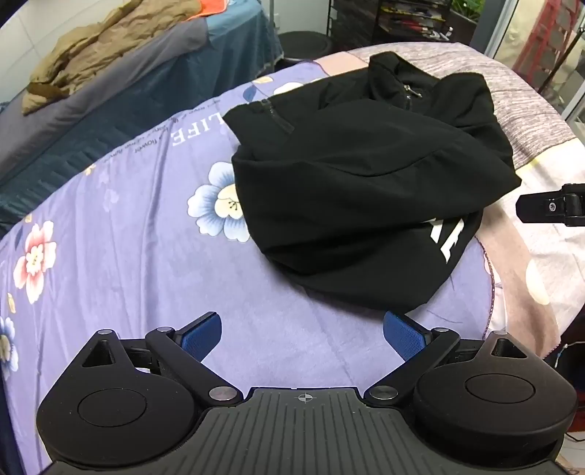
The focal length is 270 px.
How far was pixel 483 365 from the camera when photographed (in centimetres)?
6.2

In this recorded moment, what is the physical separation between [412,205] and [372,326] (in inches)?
5.79

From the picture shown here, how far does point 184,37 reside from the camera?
51.7 cm

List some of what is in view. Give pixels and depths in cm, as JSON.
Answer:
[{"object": "folded black jacket", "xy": [366, 175], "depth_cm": 23.4}, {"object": "floral bedsheet", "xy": [121, 256], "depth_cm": 33.6}]

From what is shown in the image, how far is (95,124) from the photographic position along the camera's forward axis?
629 millimetres

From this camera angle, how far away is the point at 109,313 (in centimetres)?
30.4

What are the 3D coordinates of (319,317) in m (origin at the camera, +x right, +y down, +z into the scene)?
(0.019, 0.081, 0.310)

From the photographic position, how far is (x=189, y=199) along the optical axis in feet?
1.22

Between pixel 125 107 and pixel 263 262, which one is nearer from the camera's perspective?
pixel 263 262

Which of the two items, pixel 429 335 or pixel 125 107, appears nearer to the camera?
pixel 429 335

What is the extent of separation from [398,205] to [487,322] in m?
0.21

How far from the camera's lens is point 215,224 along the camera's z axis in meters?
0.36

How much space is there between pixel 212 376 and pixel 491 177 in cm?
30.7

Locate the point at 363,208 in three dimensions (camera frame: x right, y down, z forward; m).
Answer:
(0.053, -0.035, 0.235)

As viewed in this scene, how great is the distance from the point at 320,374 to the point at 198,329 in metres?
0.21

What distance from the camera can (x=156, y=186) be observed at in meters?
0.38

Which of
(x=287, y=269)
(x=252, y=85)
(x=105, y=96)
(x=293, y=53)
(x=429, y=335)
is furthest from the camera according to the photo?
(x=293, y=53)

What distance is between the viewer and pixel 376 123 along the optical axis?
253mm
